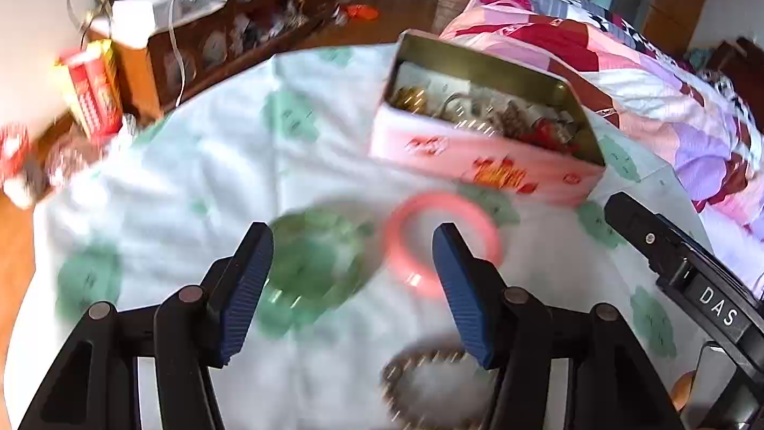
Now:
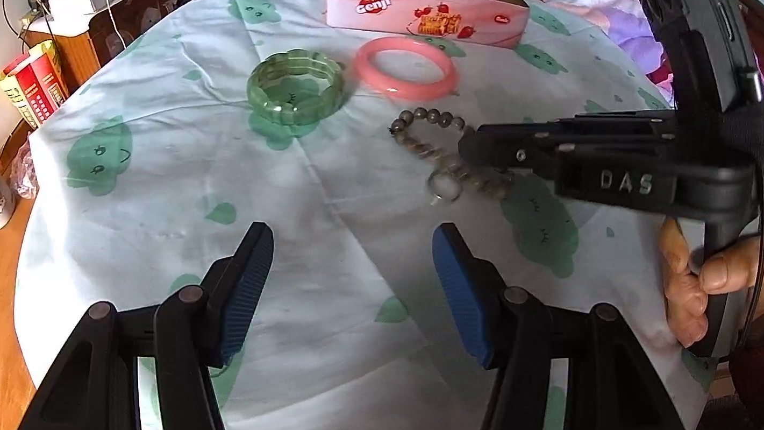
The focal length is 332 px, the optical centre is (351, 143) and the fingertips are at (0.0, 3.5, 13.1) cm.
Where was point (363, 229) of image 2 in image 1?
out of view
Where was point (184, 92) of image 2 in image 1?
[185, 231]
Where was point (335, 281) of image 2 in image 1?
out of view
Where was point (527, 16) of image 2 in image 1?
[600, 176]
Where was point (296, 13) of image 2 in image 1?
[338, 130]
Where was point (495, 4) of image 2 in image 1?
[568, 162]
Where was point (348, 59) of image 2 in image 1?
[380, 221]
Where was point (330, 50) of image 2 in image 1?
[363, 203]
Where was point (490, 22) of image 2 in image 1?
[557, 181]
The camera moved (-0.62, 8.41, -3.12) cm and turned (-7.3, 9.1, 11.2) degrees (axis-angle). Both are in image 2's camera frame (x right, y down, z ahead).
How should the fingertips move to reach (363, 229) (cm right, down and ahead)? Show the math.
Same point in image 1: out of view, so can't triangulate
Estimated depth ≈ 14.5 cm
Right of the camera = (x - centre x) × depth / focal length = (363 - 351) × 14.5 / 332 = 0.5 cm
Down from the camera = (y - centre y) × depth / focal length = (229 - 143) × 14.5 / 332 = 3.8 cm
From the fingertips = (right, down, depth) - fingertips = (0.5, 3.8, 14.5) - (0.0, 3.5, 13.1) = (0.5, 0.3, 1.4) cm
Would closing now pinch that exact spot? maybe
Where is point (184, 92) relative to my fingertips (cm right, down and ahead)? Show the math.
Same point in image 1: (185, 231)
Lens distortion: too large to triangulate
Estimated depth ≈ 19.5 cm
Right of the camera ≈ -10.9 cm
Down from the camera ≈ -3.3 cm
From the fingertips = (right, down, depth) - fingertips = (-10.9, -3.3, 19.5) - (0.0, 3.5, 13.1) = (-10.9, -6.8, 6.4) cm
Would closing now pinch that exact spot? no
